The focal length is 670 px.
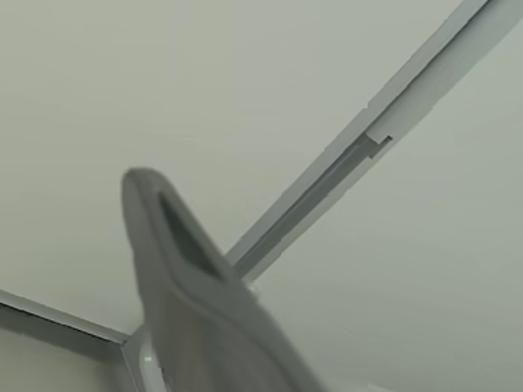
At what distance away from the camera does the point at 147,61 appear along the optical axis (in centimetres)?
71.4

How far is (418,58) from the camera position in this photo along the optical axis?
0.853 meters

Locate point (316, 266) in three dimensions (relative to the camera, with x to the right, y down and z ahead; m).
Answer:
(0.071, 0.097, 1.012)

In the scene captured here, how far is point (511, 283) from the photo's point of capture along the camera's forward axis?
1.174m

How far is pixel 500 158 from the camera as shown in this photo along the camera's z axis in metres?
0.998

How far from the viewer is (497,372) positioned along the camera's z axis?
131.9 cm

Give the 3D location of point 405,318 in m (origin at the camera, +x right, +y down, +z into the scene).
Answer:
(0.204, 0.182, 1.147)

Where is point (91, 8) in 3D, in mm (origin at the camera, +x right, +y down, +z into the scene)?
(-163, -191, 650)

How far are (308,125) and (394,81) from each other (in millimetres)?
107

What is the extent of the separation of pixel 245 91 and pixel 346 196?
0.234 meters

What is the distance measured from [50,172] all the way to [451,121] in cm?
49.7

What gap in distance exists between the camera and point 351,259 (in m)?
1.024

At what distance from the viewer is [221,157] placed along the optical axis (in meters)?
0.831

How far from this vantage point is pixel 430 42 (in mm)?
844

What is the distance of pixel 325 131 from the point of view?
2.844 feet
